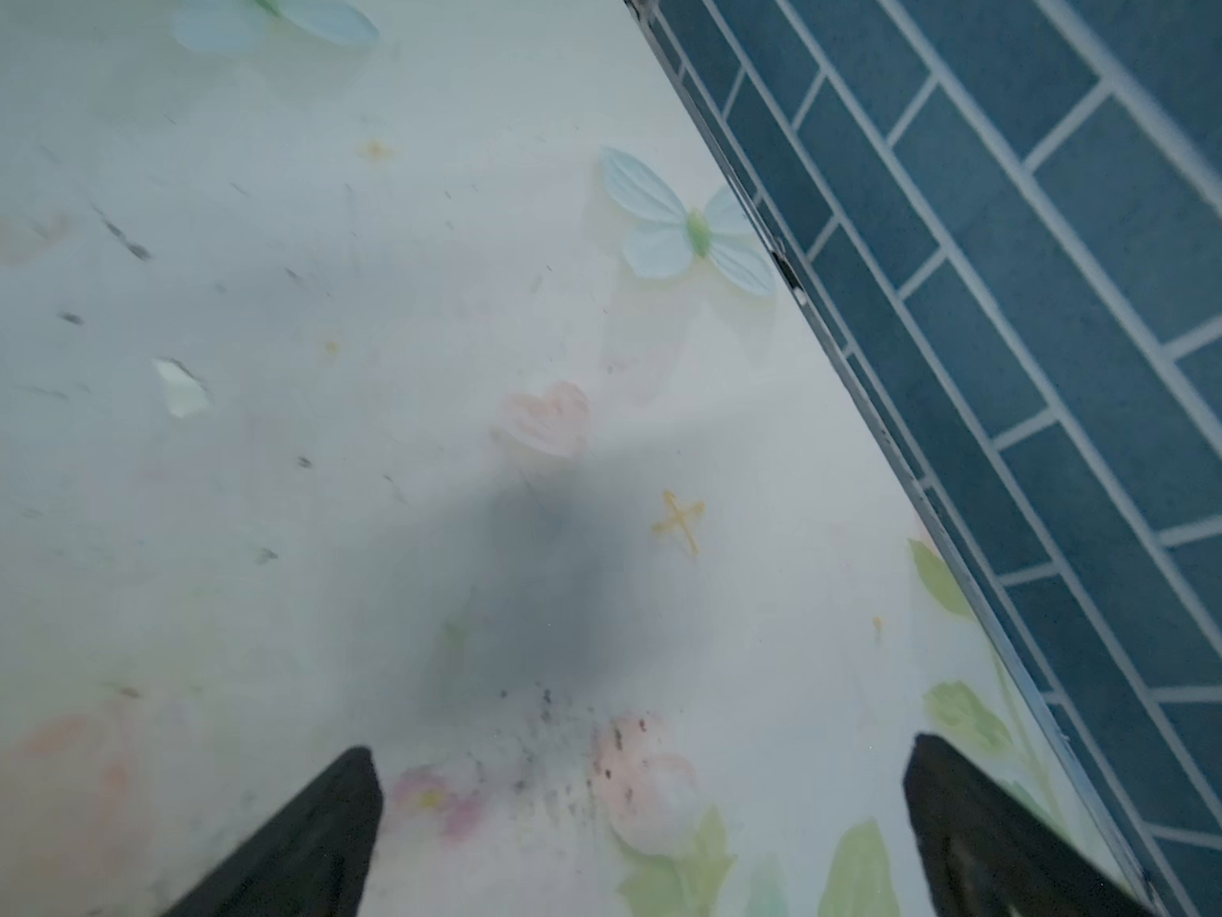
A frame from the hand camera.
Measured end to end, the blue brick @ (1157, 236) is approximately 8.5 centimetres.
